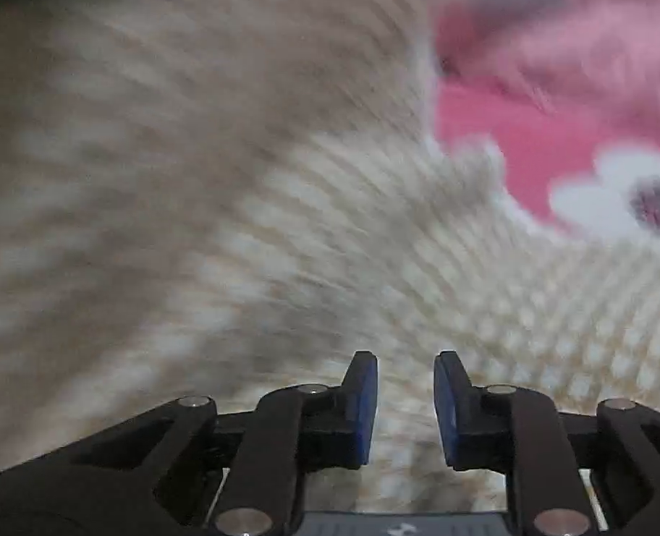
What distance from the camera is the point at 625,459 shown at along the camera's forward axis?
66 mm

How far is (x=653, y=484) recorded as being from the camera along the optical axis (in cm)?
5.6

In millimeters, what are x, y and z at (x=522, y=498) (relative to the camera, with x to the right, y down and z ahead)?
(23, 29, 60)

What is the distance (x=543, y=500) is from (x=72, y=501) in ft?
0.194

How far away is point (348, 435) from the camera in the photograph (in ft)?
0.289

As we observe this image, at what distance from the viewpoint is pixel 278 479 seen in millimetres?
67

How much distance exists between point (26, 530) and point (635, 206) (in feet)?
1.452

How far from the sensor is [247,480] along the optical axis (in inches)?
2.65

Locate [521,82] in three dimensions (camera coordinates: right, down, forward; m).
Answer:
(0.235, -0.232, 0.615)

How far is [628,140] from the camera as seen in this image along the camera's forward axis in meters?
0.493

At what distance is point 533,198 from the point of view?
401 millimetres

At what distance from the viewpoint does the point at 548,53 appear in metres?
0.589

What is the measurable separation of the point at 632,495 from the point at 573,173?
1.416ft

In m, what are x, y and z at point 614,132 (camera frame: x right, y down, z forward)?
(0.304, -0.146, 0.513)

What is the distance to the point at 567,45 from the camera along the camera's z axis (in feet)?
1.891
